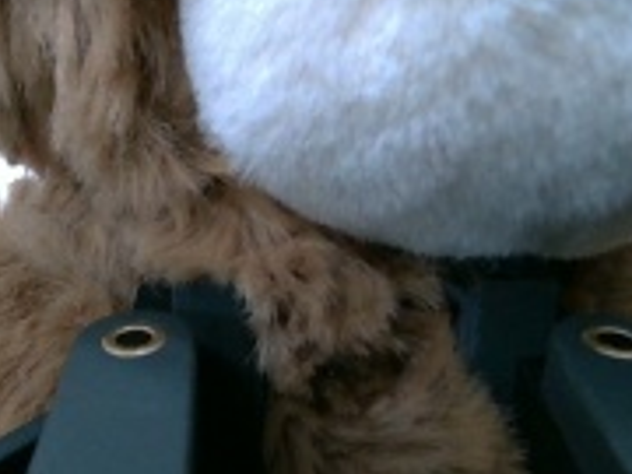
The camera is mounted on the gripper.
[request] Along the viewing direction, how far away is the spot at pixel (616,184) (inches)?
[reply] Somewhere near 2.8 in.
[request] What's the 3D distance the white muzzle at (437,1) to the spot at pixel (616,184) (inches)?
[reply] Looks like 0.9 in.
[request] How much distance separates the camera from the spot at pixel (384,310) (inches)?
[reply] 3.2 in or so.
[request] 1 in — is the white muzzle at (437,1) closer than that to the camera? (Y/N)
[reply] N
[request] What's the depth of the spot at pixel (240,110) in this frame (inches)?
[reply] It's roughly 3.0 in from the lens.
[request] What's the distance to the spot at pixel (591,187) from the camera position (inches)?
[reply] About 2.8 in.
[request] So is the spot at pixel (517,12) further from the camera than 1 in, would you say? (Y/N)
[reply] Y
